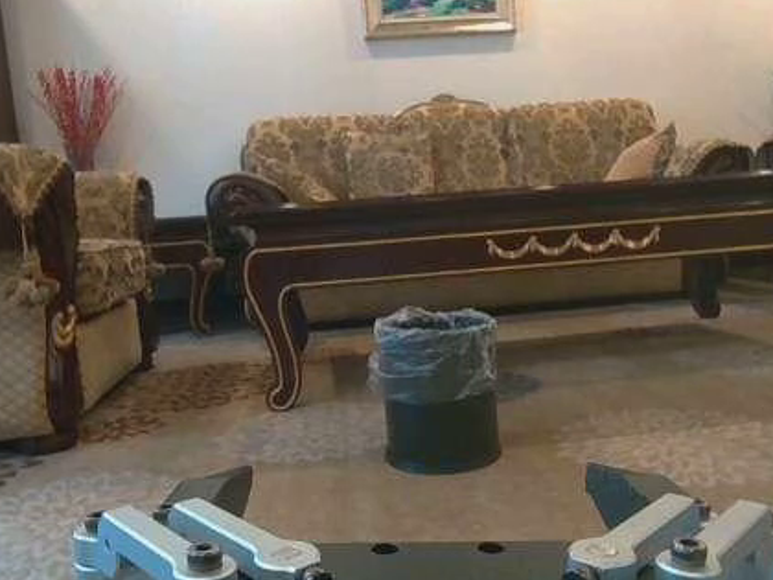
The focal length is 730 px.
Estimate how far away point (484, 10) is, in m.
3.82
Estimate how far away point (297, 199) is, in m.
3.02
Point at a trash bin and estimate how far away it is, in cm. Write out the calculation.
Location: (431, 363)
Edge pixels: (382, 392), (494, 387)
Size in the image = √((494 − 382)² + (392 − 387)²) = 112 px
Physical size ≈ 20.6 cm
Distance = focal length × physical size / size in the image = 730 × 20.6 / 112 = 134.3 cm
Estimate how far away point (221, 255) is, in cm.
303.5
